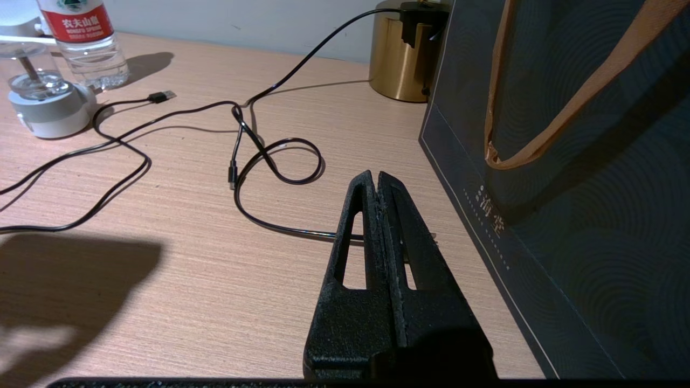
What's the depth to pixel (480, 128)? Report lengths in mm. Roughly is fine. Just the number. 286
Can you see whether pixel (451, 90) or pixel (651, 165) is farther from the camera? pixel (451, 90)
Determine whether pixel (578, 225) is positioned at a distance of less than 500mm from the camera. yes
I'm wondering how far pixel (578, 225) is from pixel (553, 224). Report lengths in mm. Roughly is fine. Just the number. 20
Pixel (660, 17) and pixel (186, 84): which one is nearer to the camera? pixel (660, 17)
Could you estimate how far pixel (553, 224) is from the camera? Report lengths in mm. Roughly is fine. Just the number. 214
